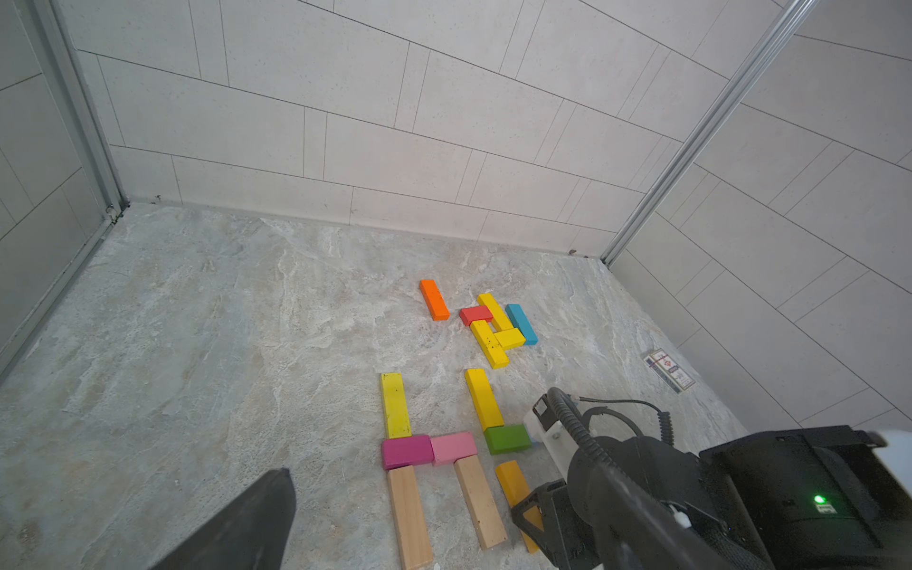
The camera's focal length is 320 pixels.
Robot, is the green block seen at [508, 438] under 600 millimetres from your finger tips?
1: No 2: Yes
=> 2
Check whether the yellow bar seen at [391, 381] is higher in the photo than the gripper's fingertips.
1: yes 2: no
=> 1
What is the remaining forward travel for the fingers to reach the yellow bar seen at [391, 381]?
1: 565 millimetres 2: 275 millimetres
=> 2
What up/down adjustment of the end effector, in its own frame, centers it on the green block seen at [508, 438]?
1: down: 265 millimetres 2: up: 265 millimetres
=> 1
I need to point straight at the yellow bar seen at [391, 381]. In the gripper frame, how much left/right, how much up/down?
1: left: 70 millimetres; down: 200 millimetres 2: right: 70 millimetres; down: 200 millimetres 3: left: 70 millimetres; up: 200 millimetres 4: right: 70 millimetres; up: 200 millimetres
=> 1
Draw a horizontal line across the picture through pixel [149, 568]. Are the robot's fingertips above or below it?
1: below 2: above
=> 2
